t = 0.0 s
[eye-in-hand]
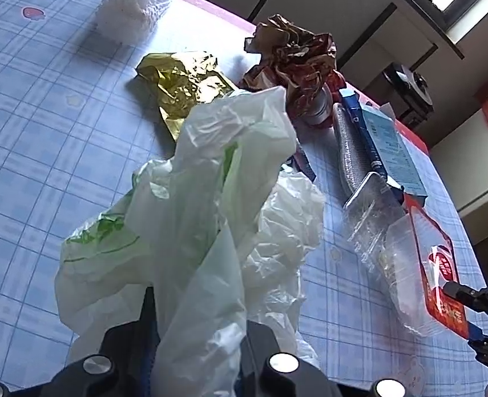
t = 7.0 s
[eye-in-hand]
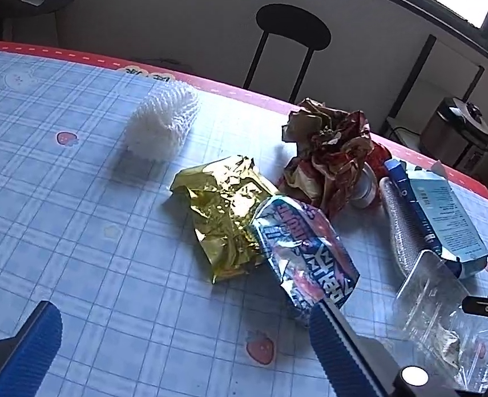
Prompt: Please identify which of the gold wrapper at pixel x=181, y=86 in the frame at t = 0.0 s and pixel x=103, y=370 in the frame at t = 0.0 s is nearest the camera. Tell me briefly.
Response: Pixel x=103, y=370 in the frame at t = 0.0 s.

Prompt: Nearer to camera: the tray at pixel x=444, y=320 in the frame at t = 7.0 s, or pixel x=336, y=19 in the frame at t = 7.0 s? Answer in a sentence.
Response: The tray at pixel x=444, y=320 in the frame at t = 7.0 s is closest.

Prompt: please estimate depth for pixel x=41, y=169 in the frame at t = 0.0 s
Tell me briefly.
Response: About 21.7 centimetres.

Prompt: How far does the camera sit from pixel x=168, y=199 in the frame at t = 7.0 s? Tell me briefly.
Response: Close to 34.3 centimetres.

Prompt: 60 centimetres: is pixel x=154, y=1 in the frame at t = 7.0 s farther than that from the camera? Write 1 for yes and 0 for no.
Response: 1

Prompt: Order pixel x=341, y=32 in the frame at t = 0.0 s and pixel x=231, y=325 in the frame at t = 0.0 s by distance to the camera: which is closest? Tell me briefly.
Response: Pixel x=231, y=325 in the frame at t = 0.0 s, it seems.

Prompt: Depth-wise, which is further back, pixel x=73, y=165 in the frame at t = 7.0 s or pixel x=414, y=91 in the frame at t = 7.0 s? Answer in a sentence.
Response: That would be pixel x=414, y=91 in the frame at t = 7.0 s.

